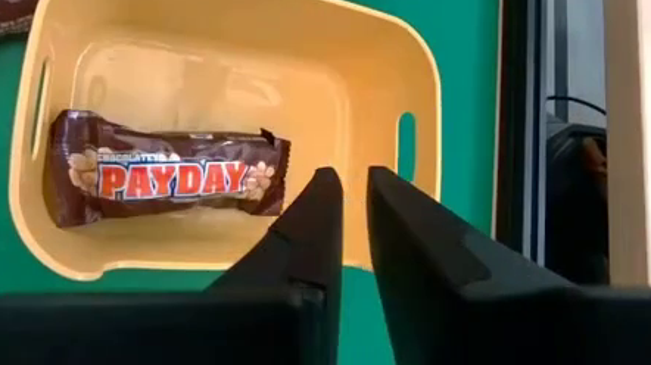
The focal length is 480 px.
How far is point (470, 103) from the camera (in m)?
0.297
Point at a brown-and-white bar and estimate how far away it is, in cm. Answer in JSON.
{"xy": [168, 174], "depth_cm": 18.1}
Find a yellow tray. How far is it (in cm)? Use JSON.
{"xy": [227, 117], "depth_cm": 22.1}
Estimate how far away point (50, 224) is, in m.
0.159
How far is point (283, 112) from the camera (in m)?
0.234
